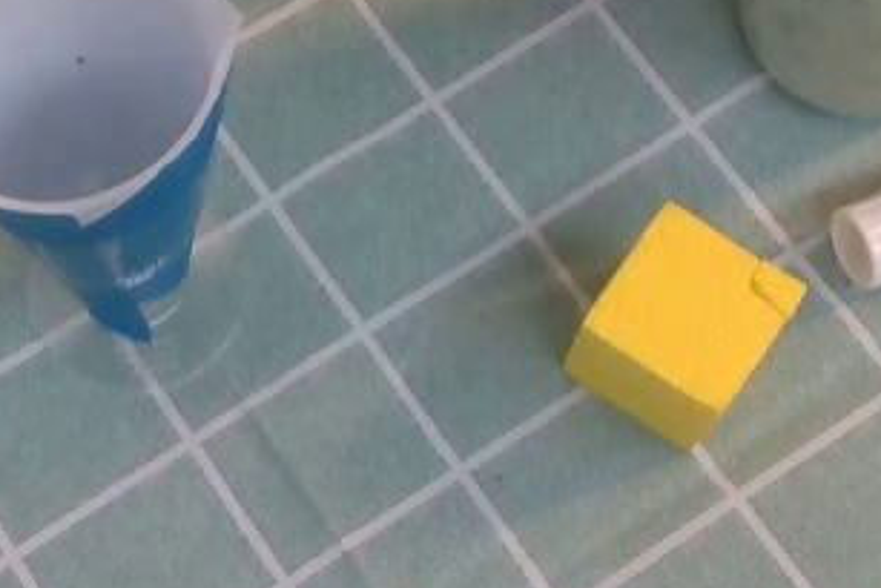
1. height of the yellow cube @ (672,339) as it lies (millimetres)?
approx. 36 millimetres
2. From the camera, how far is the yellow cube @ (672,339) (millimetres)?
approx. 370 millimetres
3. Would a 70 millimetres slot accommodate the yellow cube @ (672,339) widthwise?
yes
